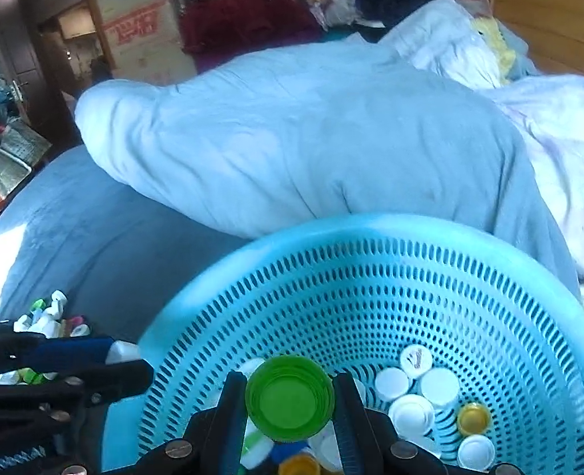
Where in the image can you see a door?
(5,40)

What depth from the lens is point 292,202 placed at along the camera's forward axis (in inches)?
19.41

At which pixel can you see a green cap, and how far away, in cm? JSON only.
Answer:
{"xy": [290, 397], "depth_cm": 10.7}

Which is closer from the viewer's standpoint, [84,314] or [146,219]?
[84,314]

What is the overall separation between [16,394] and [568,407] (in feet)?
1.033

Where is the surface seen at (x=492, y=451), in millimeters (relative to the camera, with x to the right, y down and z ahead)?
(166, 164, 210)

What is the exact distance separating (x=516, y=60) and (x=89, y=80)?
4.104 m

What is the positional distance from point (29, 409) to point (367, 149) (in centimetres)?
44.3

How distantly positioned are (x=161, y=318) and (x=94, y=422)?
17.5 cm

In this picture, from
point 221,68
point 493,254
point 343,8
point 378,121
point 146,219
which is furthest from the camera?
point 343,8

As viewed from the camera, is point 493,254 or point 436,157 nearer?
point 493,254

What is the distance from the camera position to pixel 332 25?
1.480 m

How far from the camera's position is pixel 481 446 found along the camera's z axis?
21.8 cm

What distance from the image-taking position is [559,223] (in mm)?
301

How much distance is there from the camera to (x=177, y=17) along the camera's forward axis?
1435mm

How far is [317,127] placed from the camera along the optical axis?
1.898 ft

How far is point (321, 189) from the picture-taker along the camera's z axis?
414 mm

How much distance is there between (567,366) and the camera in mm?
182

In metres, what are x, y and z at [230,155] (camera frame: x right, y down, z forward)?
(-0.117, -0.161, 0.661)
